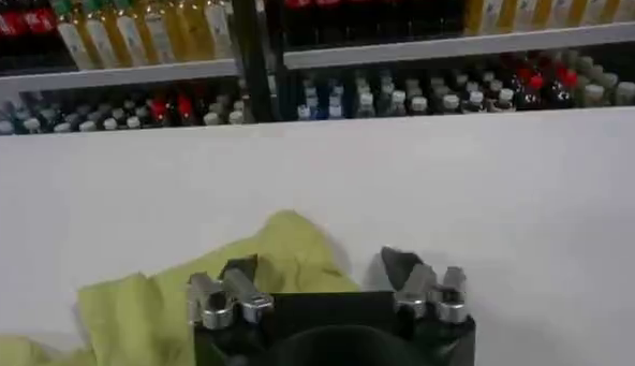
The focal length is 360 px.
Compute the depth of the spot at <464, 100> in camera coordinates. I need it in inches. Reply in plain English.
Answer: The camera depth at the spot at <464, 100> is 36.3 inches.
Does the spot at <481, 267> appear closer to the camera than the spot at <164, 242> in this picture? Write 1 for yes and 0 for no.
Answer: 1
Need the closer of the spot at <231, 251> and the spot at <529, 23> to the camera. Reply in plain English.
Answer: Comparing the spot at <231, 251> and the spot at <529, 23>, the smaller distance from the camera belongs to the spot at <231, 251>.
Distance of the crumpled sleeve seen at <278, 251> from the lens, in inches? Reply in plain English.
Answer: The distance between the lens and the crumpled sleeve seen at <278, 251> is 9.4 inches.
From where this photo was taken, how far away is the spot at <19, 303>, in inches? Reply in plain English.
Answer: The picture puts the spot at <19, 303> at a depth of 8.6 inches.
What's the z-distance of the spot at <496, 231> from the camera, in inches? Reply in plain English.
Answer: From where the picture was taken, the spot at <496, 231> is about 9.5 inches away.
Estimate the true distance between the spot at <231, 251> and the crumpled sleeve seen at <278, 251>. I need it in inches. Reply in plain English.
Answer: The segment joining the spot at <231, 251> and the crumpled sleeve seen at <278, 251> has a length of 1.3 inches.
